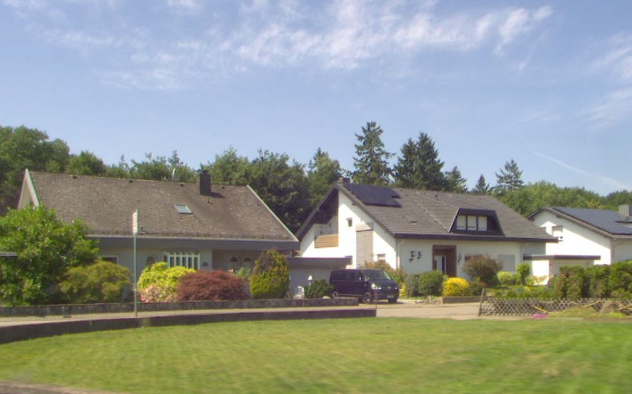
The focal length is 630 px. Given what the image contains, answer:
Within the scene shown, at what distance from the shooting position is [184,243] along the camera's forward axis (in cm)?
3440

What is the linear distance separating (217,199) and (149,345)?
2802 centimetres

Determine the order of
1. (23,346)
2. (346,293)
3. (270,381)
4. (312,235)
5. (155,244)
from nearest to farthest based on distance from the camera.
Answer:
(270,381), (23,346), (155,244), (346,293), (312,235)

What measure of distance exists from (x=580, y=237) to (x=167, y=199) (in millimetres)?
36187

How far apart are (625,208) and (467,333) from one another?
57.4m

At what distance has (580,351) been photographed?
8.70 metres

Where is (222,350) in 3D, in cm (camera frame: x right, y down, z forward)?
(-174, 276, 1167)

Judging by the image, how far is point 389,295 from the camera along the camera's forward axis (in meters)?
34.2

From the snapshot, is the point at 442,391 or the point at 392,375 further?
the point at 392,375

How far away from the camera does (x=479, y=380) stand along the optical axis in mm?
7544

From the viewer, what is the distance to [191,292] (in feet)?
98.2

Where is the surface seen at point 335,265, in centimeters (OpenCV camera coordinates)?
(130, 444, 4234)

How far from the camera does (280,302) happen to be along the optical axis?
3065 cm

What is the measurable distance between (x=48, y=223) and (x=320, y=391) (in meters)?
25.7

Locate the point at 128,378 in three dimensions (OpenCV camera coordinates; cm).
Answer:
(-270, 252, 896)

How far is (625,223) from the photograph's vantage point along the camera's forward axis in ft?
191

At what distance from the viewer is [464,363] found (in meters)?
8.67

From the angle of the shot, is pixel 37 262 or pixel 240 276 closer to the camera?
pixel 37 262

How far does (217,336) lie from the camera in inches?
578

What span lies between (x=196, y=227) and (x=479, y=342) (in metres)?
26.9

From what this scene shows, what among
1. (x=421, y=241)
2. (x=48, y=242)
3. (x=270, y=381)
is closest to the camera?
(x=270, y=381)

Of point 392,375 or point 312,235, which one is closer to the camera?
point 392,375

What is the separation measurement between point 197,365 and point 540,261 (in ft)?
140
